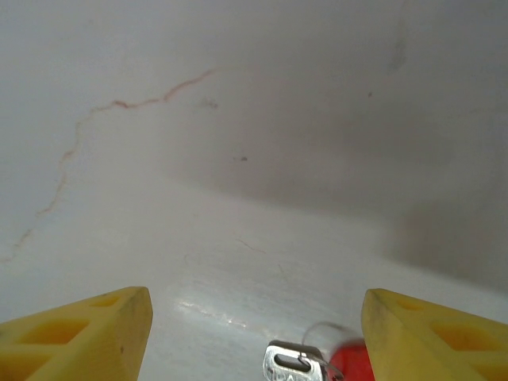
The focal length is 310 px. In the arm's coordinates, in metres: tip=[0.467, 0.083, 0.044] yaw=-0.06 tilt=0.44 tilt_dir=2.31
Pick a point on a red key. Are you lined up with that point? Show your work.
Red key: pixel (354, 363)
Spot straight below the gripper: (280, 266)
Offset right in the picture ≈ 0.029 m
Offset up in the picture ≈ -0.033 m
Picture right, in the arm's axes = (cos(yaw), sin(yaw)) = (cos(-0.06), sin(-0.06)) = (0.998, -0.060)
Picture up, in the arm's axes = (-sin(yaw), cos(yaw)) = (0.060, 0.998)
Move = offset right × picture right + offset up × picture up = 0.029 × (0.998, -0.060) + (-0.033) × (0.060, 0.998) = (0.027, -0.035) m
New position = tip + move = (0.467, 0.083) + (0.027, -0.035) = (0.494, 0.048) m
Length of the move = √(0.027² + (-0.035)²) = 0.044 m
Lined up (within 0.02 m)? 0.044 ≥ 0.02, so no
